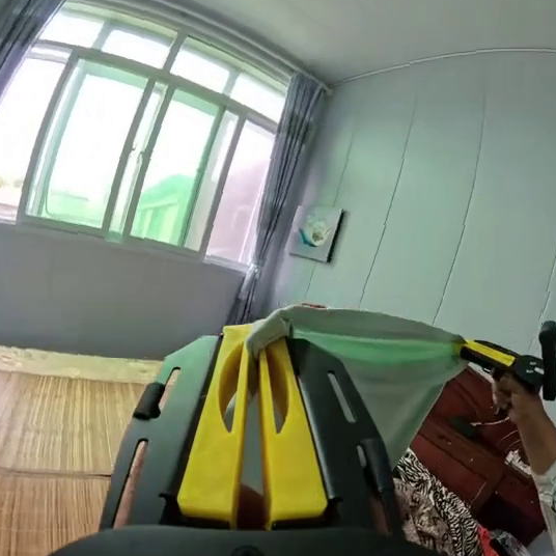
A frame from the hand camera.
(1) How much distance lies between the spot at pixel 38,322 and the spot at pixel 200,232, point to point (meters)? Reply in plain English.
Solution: The spot at pixel 38,322 and the spot at pixel 200,232 are 1.70 m apart.
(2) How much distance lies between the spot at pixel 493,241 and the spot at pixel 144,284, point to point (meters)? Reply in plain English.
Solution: The spot at pixel 493,241 and the spot at pixel 144,284 are 2.67 m apart.
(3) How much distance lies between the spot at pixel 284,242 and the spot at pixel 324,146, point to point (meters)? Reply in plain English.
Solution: The spot at pixel 284,242 and the spot at pixel 324,146 are 1.11 m apart.
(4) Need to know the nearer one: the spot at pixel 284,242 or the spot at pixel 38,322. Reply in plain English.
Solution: In this photo, of the spot at pixel 284,242 and the spot at pixel 38,322, the one closer to the camera is the spot at pixel 38,322.
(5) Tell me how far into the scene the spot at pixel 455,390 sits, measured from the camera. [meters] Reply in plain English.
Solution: Along the camera's viewing axis, the spot at pixel 455,390 is 1.43 m out.
